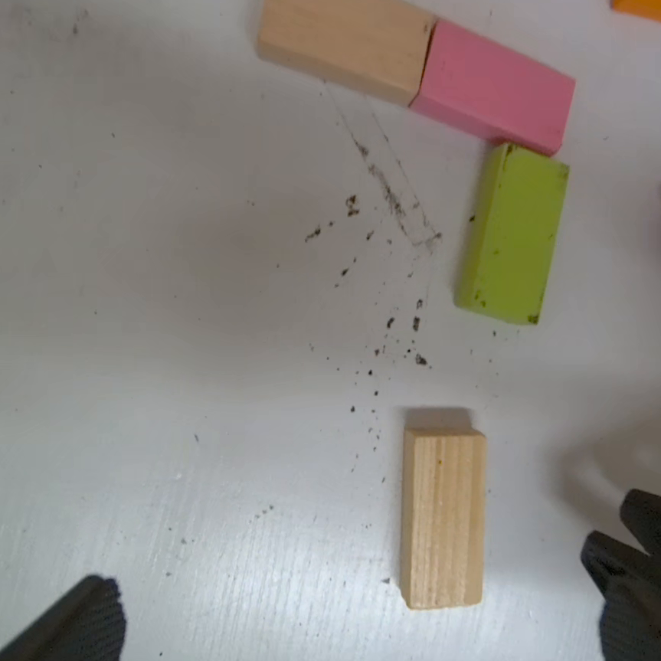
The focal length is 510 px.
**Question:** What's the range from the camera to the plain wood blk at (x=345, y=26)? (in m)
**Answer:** 0.181 m

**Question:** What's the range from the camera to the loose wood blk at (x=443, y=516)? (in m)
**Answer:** 0.189 m

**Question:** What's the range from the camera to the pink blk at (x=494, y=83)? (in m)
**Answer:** 0.191 m

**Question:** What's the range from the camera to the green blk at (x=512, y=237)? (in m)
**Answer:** 0.192 m

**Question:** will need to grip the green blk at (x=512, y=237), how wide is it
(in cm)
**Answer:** 3.3 cm

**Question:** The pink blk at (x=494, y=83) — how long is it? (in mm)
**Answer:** 58 mm

